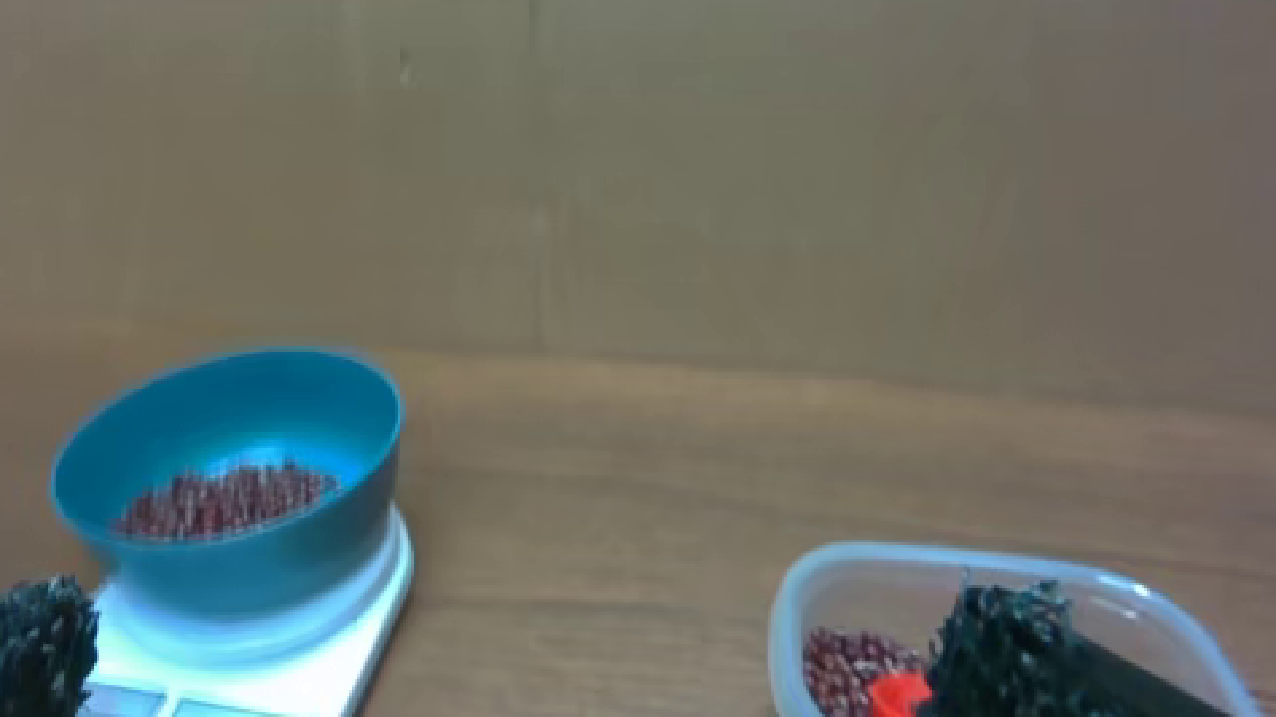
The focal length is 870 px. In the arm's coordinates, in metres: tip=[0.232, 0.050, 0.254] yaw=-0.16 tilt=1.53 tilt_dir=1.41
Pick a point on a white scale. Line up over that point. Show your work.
White scale: at (226, 694)
Where the gripper would land: below the image
Gap right in the image ≈ -0.144 m
Gap up in the image ≈ 0.200 m
Image right, in the arm's axes = (cos(yaw), sin(yaw)) = (cos(-0.16), sin(-0.16)) = (0.987, -0.159)
Image up, in the arm's axes = (-sin(yaw), cos(yaw)) = (0.159, 0.987)
Move = gap right × image right + gap up × image up = -0.144 × (0.987, -0.159) + 0.200 × (0.159, 0.987) = (-0.110, 0.220) m
Target = tip + move = (0.232, 0.050) + (-0.110, 0.220) = (0.122, 0.270) m
Distance to move = √((-0.110)² + 0.220²) = 0.246 m
Lined up to begin with (within 0.02 m)? 0.246 ≥ 0.02, so no
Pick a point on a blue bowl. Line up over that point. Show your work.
Blue bowl: at (256, 406)
Where the gripper would land: below the image
Gap right in the image ≈ -0.166 m
Gap up in the image ≈ 0.360 m
Image right, in the arm's axes = (cos(yaw), sin(yaw)) = (cos(-0.16), sin(-0.16)) = (0.987, -0.159)
Image up, in the arm's axes = (-sin(yaw), cos(yaw)) = (0.159, 0.987)
Move = gap right × image right + gap up × image up = -0.166 × (0.987, -0.159) + 0.360 × (0.159, 0.987) = (-0.107, 0.382) m
Target = tip + move = (0.232, 0.050) + (-0.107, 0.382) = (0.125, 0.432) m
Distance to move = √((-0.107)² + 0.382²) = 0.397 m
Lined up to begin with (within 0.02 m)? 0.397 ≥ 0.02, so no
